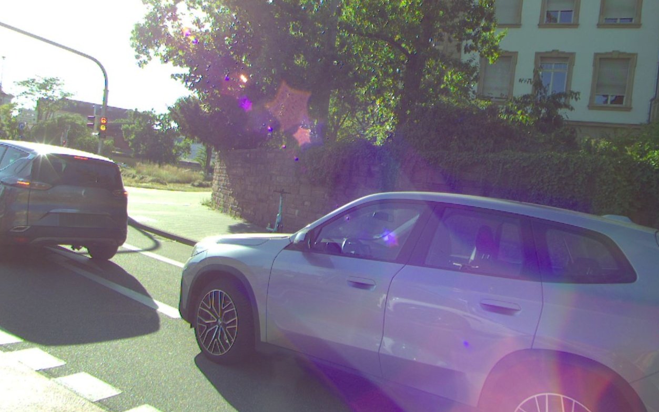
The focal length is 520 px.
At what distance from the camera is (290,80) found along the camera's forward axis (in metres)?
15.9

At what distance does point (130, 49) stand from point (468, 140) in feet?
32.7

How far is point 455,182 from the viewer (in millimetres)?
11006

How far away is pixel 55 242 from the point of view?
6.90m

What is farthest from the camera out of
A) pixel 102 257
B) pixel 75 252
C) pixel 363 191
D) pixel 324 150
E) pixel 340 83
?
pixel 340 83

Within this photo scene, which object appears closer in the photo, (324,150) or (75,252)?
(75,252)

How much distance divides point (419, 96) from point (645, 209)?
33.6 feet

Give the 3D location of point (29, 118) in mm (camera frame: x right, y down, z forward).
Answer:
(-30070, -8489, 51288)

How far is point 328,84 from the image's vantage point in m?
16.1

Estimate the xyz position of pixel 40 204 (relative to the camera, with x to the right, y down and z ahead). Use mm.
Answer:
(-3874, -17, 6900)

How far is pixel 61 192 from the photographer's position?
6.98m

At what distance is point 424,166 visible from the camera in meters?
11.5

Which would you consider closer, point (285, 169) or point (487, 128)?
point (487, 128)

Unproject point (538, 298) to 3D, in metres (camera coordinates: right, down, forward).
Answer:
(1.19, 0.51, 2.99)

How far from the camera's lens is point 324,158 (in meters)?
13.8

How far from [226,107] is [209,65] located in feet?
8.33

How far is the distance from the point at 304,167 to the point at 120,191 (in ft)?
23.8

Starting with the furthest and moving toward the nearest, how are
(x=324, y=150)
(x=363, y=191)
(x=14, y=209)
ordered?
(x=324, y=150) → (x=363, y=191) → (x=14, y=209)

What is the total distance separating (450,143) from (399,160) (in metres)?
1.21

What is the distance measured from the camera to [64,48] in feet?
60.5

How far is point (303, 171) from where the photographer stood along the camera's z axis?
14569 mm

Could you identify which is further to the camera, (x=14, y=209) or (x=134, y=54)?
(x=134, y=54)

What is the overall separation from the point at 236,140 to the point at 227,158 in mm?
1075
